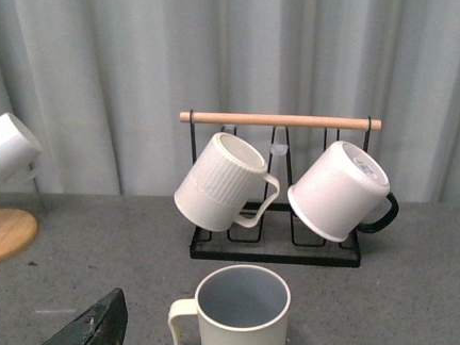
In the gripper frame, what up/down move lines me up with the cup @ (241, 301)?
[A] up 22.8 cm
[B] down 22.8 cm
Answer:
B
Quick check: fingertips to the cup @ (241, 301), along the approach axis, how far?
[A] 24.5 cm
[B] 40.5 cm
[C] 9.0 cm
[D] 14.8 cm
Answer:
A
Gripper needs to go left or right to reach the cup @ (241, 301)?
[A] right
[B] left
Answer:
B
